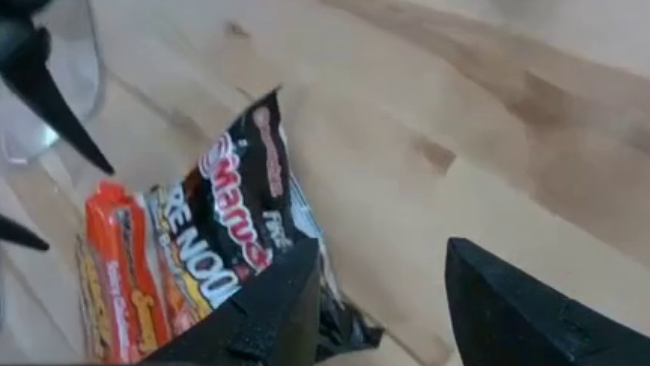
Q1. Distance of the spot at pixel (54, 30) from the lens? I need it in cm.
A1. ~40.1cm

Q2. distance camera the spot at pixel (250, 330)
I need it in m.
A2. ~0.066m

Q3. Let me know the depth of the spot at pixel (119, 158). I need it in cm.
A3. ~34.6cm

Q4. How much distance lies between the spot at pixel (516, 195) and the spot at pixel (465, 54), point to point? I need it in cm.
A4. ~6.4cm

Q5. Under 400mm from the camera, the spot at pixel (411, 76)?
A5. yep

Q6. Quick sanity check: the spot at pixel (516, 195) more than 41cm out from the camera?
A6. nope

